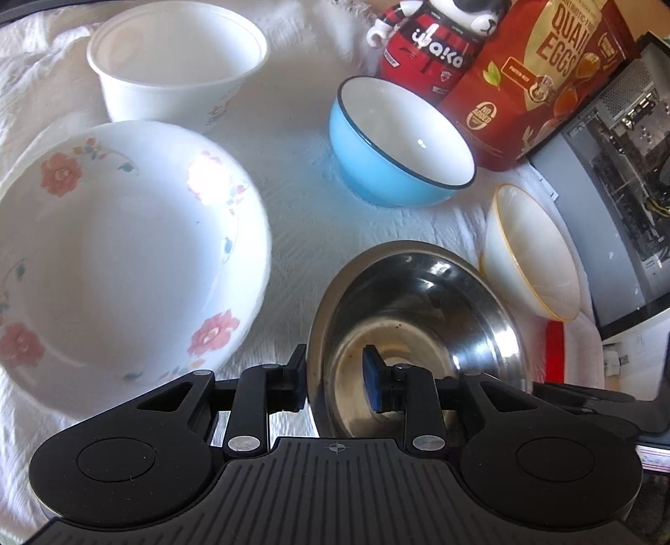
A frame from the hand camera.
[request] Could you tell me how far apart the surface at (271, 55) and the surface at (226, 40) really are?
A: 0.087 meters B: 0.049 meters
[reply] A
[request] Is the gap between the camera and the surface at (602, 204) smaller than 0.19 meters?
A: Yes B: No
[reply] B
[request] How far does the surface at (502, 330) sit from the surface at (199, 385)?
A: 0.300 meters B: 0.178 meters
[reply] B
